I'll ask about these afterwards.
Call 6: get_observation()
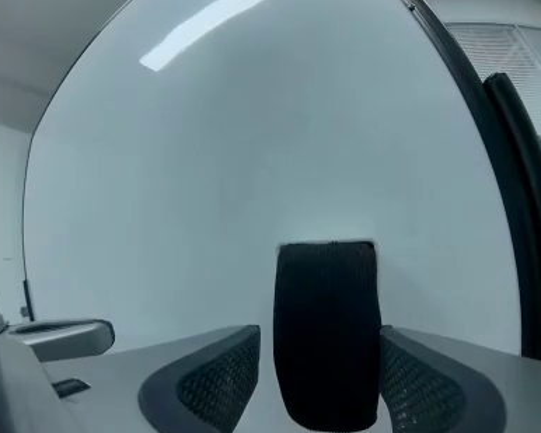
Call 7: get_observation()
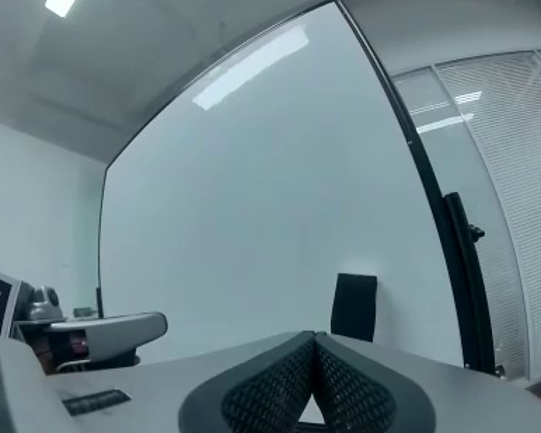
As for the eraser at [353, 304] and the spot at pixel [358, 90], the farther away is the spot at pixel [358, 90].
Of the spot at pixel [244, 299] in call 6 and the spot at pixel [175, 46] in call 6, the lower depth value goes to the spot at pixel [244, 299] in call 6.
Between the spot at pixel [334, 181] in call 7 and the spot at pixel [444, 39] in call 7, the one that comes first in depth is the spot at pixel [334, 181] in call 7.
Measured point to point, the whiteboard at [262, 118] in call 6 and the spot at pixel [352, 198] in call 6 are 4 inches apart.
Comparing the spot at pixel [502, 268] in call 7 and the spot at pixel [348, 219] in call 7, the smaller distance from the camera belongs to the spot at pixel [348, 219] in call 7.
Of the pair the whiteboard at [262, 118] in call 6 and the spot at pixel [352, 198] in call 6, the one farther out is the whiteboard at [262, 118] in call 6.
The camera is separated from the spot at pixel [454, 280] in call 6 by 4 inches.
